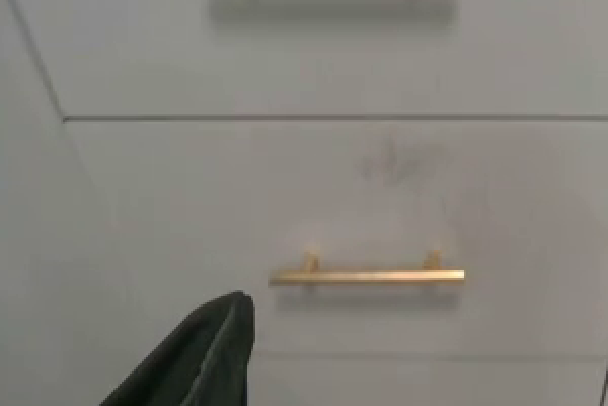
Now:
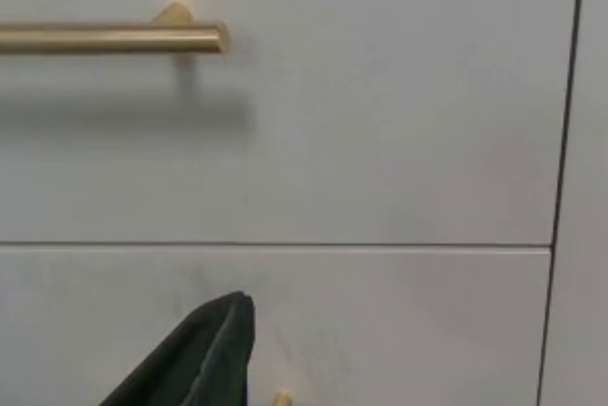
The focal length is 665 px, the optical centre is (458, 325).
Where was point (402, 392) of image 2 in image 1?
[534, 244]
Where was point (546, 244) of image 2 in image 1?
out of view
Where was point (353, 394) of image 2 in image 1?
[496, 246]
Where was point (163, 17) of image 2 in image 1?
out of view
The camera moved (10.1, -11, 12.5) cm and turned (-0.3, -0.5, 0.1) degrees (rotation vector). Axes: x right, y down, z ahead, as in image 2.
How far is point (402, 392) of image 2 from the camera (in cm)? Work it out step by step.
Match in image 1: (534, 244)
Lens distortion: small
Corrected for the turn = (534, 244) rotated by (0.3, 0.5, -0.1) degrees = (540, 240)
Shift in y = 240 - 392 = -152 px
Pixels from centre = 240 - 325 = -85 px
Depth = (focal length · move down - pixels from centre · move ahead) / shift = (665 · (-11) - (-85) · 12.5) / (-152) = (-7315 - (-1062.5)) / (-152) = -6252.5 / (-152) = 41.1 cm
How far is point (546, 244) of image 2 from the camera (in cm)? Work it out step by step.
Match in image 1: out of view, so can't triangulate
Depth ≈ 32.9 cm
